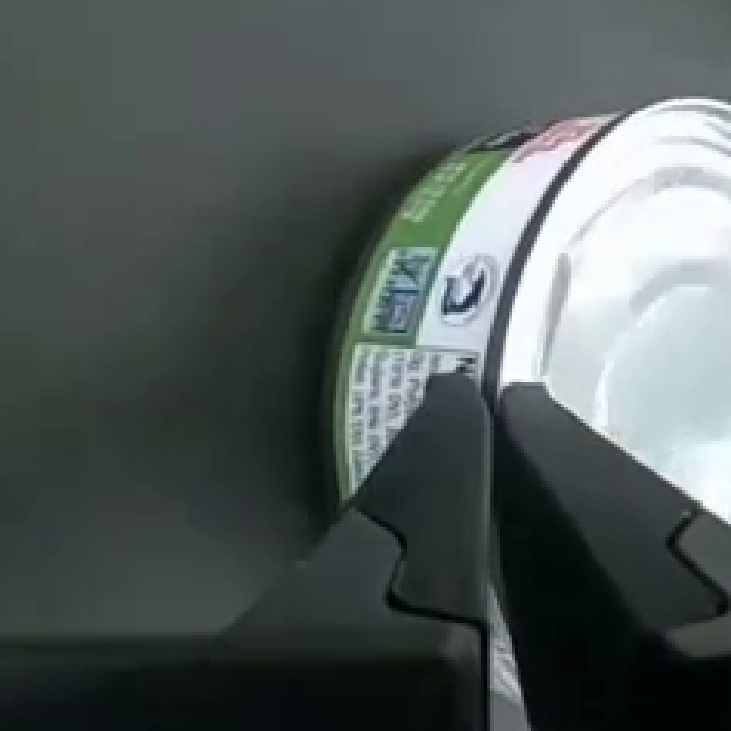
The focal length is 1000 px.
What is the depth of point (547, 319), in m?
0.12
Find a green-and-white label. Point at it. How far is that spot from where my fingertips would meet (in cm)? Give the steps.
Where the fingertips would meet: at (489, 416), depth ≈ 10.9 cm
Green-and-white label: at (421, 319), depth ≈ 11.7 cm
Forward = object depth - fingertip depth = 11.7 - 10.9 = 0.8 cm
Right of the fingertips ≈ -0.7 cm
Down from the fingertips ≈ -1.0 cm
Straight-line distance = sqrt(forward^2 + right^2 + down^2) = sqrt(0.8^2 + (-0.7)^2 + (-1.0)^2) = 1.5 cm
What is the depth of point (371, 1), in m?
0.14
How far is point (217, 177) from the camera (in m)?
0.12
